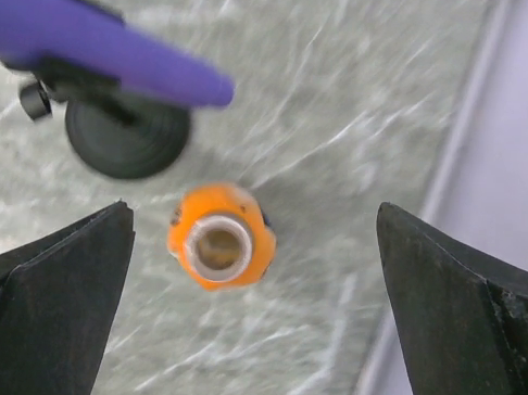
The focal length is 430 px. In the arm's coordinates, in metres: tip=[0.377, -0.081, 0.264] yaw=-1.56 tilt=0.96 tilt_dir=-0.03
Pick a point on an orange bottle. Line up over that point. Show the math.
Orange bottle: at (221, 240)
Going straight down, the gripper lands at: (251, 206)
Offset right in the image ≈ -0.014 m
Offset up in the image ≈ -0.016 m
Image right, in the arm's axes = (cos(yaw), sin(yaw)) = (cos(-1.56), sin(-1.56)) = (0.011, -1.000)
Image up, in the arm's axes = (-sin(yaw), cos(yaw)) = (1.000, 0.011)
Move = offset right * image right + offset up * image up = -0.014 * (0.011, -1.000) + (-0.016) * (1.000, 0.011) = (-0.016, 0.014) m
Goal = tip + move = (0.377, -0.081) + (-0.016, 0.014) = (0.361, -0.067) m
Distance to move = sqrt((-0.016)^2 + 0.014^2) = 0.021 m
Lined up already (within 0.02 m)? 0.021 >= 0.02, so no
